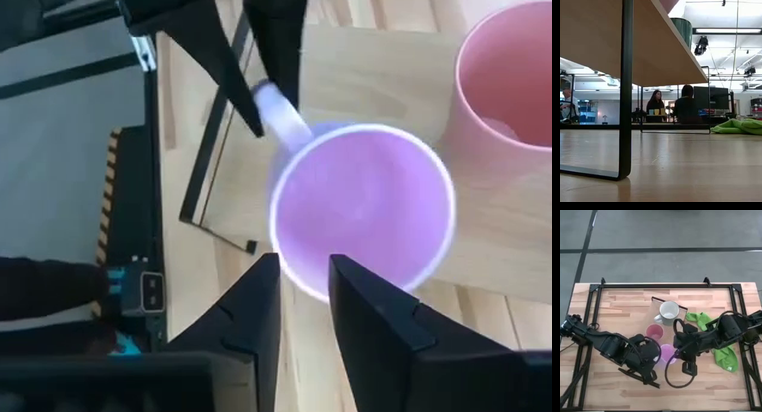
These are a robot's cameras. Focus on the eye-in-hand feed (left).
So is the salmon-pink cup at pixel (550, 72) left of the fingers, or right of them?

right

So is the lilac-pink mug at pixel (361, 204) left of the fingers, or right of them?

right

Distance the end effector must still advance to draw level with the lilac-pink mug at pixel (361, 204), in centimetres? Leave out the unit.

11.1

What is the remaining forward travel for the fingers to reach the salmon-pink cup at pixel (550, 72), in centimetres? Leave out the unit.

12.4

